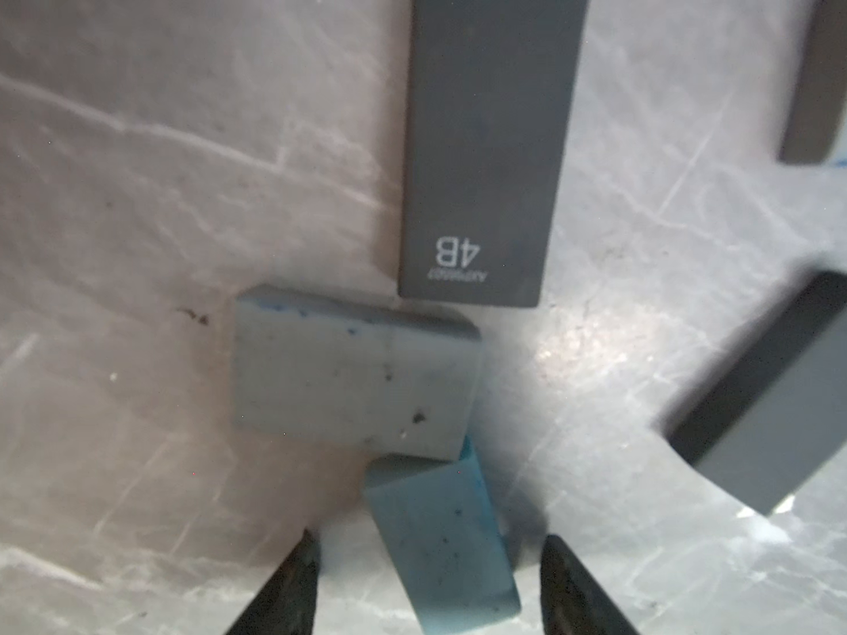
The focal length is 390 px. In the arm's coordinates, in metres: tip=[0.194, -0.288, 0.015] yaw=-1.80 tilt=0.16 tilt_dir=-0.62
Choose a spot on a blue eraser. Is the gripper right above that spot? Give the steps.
Blue eraser: at (443, 555)
Where the gripper would land: (433, 557)
Gap right in the picture ≈ 0.002 m
Gap up in the picture ≈ 0.009 m
Picture right, in the arm's axes = (cos(yaw), sin(yaw)) = (cos(-1.80), sin(-1.80)) = (-0.227, -0.974)
Picture up, in the arm's axes = (-sin(yaw), cos(yaw)) = (0.974, -0.227)
Move = gap right × picture right + gap up × picture up = 0.002 × (-0.227, -0.974) + 0.009 × (0.974, -0.227) = (0.008, -0.004) m
Target = tip + move = (0.194, -0.288) + (0.008, -0.004) = (0.202, -0.292) m
Length of the move = √(0.008² + (-0.004)²) = 0.009 m
Lined up (within 0.02 m)? 0.009 < 0.02, so yes
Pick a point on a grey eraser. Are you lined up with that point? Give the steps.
Grey eraser: at (352, 375)
Where the gripper would land: (433, 557)
Gap right in the picture ≈ -0.015 m
Gap up in the picture ≈ 0.050 m
Picture right, in the arm's axes = (cos(yaw), sin(yaw)) = (cos(-1.80), sin(-1.80)) = (-0.227, -0.974)
Picture up, in the arm's axes = (-sin(yaw), cos(yaw)) = (0.974, -0.227)
Move = gap right × picture right + gap up × picture up = -0.015 × (-0.227, -0.974) + 0.050 × (0.974, -0.227) = (0.052, 0.003) m
Target = tip + move = (0.194, -0.288) + (0.052, 0.003) = (0.246, -0.285) m
Length of the move = √(0.052² + 0.003²) = 0.052 m
Lined up (within 0.02 m)? 0.052 ≥ 0.02, so no
